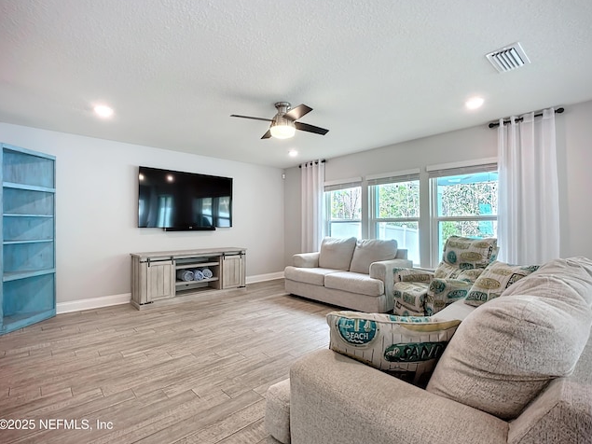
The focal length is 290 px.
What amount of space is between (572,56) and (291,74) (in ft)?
7.12

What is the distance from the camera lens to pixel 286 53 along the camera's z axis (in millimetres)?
2170

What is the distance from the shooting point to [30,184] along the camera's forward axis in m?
3.71

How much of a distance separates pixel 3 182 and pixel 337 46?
12.6 feet

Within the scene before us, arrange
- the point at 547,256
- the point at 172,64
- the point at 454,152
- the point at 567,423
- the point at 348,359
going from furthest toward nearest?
1. the point at 454,152
2. the point at 547,256
3. the point at 172,64
4. the point at 348,359
5. the point at 567,423

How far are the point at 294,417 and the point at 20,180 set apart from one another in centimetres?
453

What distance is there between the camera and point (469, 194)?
156 inches

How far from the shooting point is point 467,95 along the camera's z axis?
2.88m

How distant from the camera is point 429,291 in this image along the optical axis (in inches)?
112

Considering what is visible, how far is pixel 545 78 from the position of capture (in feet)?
8.38

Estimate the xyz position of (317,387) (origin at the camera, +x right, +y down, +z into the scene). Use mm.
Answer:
(70, 543, 951)

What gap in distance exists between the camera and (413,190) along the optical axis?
14.8 feet

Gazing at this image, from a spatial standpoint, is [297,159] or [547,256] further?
[297,159]

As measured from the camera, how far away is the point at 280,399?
115 cm

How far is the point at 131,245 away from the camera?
4536 millimetres

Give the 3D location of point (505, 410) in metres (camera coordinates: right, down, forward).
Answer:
(0.55, 0.49, 0.75)

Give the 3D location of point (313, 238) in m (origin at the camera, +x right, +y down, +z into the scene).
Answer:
(0.35, 0.32, 5.75)

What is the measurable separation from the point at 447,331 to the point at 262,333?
2465mm

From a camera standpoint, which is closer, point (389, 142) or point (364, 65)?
point (364, 65)

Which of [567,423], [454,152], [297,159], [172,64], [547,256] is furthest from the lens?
[297,159]

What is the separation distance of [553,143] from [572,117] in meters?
0.33

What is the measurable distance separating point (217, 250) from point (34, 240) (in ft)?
7.69
